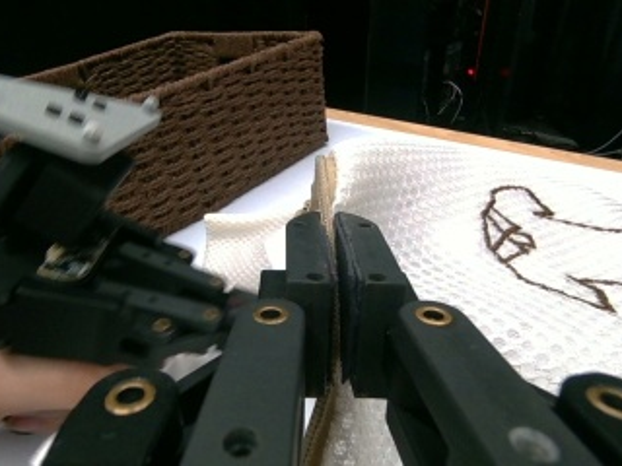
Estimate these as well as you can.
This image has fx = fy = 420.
Q: What is the distance between the camera and the surface at <345, 243> in millimetres?
A: 96
Q: Let me check the distance from the surface at <374, 358> to the surface at <358, 344>. (Unit: millimetres)
A: 4
Q: How far is the surface at <92, 107> from where the picture was taken in millimetres?
A: 142
Q: How far does the surface at <4, 88> sit from the surface at <413, 321> in millimetres?
A: 140
